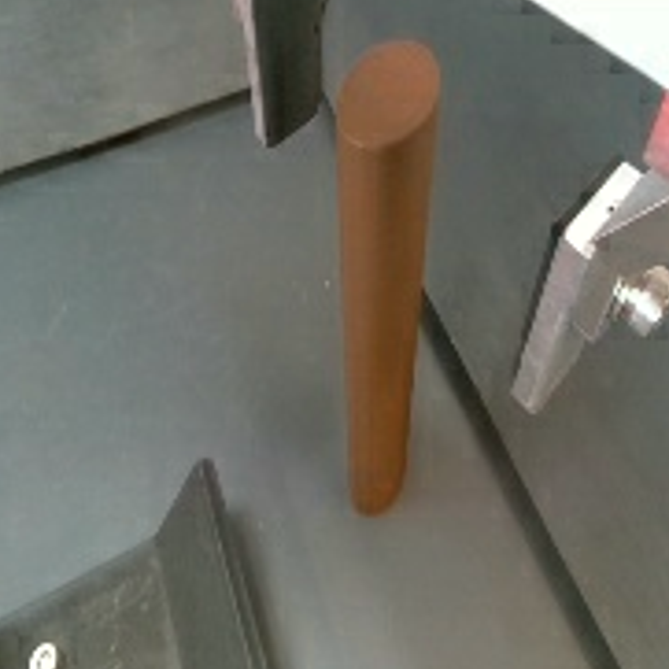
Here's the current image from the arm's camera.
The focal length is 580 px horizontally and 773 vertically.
(1) In terms of distance to the camera, which is greater: the spot at pixel x=567, y=90 or the spot at pixel x=656, y=467?
Solution: The spot at pixel x=567, y=90.
(2) What distance is the spot at pixel x=375, y=145 from the camera at? A rough figure will do.
Solution: 13cm.
(3) At what distance from the camera does the spot at pixel x=567, y=626 appear? A rough figure will do.
Solution: 22cm.
